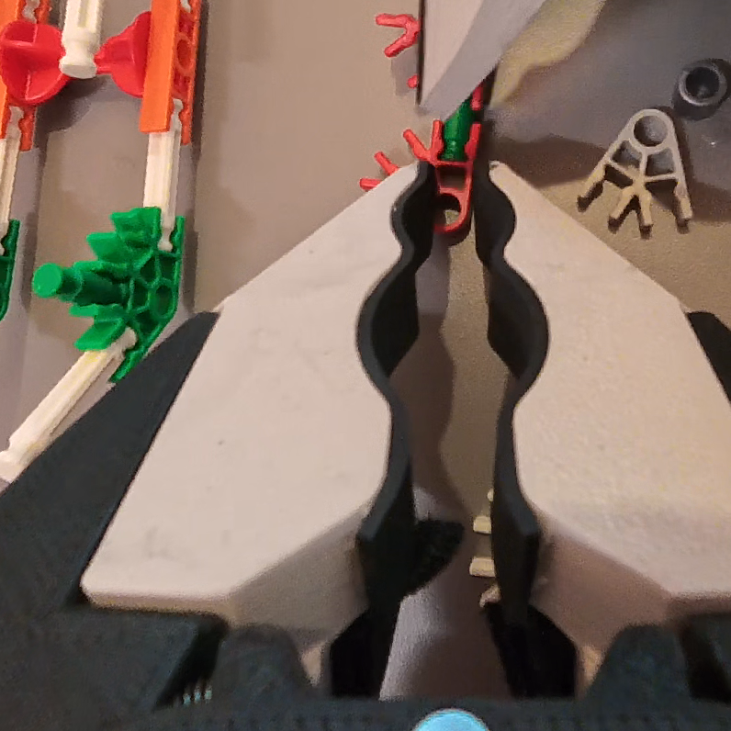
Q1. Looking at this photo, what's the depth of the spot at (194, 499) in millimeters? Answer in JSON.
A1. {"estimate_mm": 77}

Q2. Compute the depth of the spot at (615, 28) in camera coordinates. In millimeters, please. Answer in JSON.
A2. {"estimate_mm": 142}

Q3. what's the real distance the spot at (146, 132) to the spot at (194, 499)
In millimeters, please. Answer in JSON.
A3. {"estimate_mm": 120}

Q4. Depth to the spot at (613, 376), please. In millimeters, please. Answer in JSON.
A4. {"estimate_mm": 83}

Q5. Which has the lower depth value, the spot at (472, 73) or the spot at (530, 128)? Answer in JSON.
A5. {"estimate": "spot at (472, 73)"}

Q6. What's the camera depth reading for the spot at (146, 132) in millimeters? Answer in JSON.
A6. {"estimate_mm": 171}

